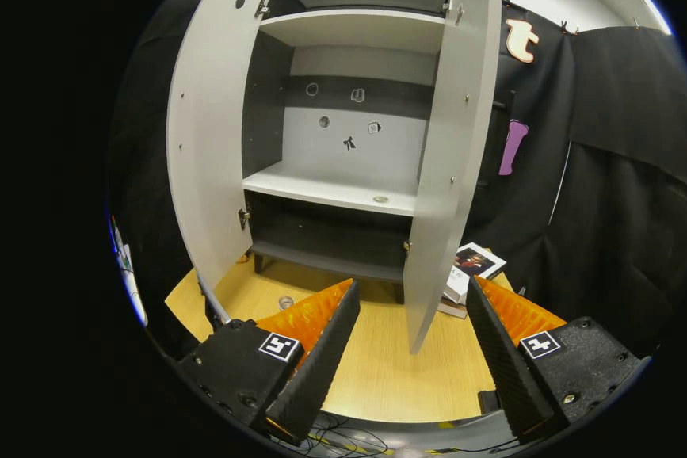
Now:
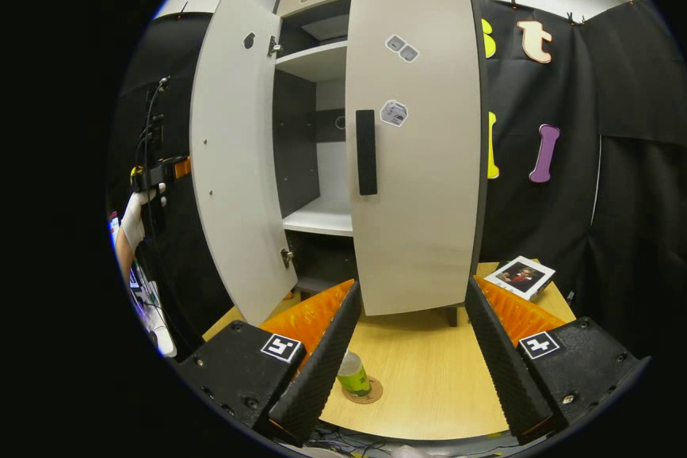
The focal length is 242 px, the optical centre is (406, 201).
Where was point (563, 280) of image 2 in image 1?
[516, 273]
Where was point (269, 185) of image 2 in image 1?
[235, 144]
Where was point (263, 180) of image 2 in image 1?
[230, 139]
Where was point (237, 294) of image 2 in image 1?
[192, 253]
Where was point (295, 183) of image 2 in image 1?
[260, 144]
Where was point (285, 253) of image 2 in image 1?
[242, 214]
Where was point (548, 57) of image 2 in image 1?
[530, 57]
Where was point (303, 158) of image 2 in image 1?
[271, 120]
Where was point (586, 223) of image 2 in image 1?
[543, 220]
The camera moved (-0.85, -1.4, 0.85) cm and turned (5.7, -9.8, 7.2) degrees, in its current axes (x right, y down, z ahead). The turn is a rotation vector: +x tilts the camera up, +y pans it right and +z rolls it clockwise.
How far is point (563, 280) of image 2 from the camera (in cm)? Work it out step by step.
In image 1: (516, 273)
Lens distortion: too large to triangulate
Estimated depth ≈ 107.4 cm
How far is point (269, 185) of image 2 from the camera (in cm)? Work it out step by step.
In image 1: (235, 144)
Lens distortion: too large to triangulate
Estimated depth ≈ 51.4 cm
